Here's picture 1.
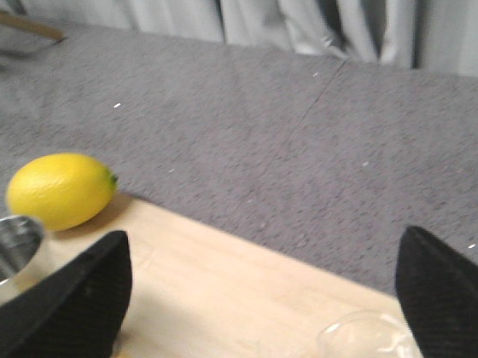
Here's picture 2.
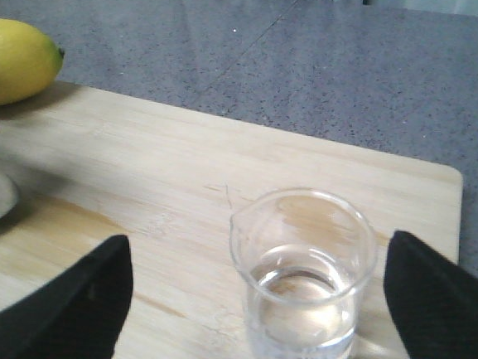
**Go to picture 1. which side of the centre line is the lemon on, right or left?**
Left.

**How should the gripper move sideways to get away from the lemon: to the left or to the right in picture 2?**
Right.

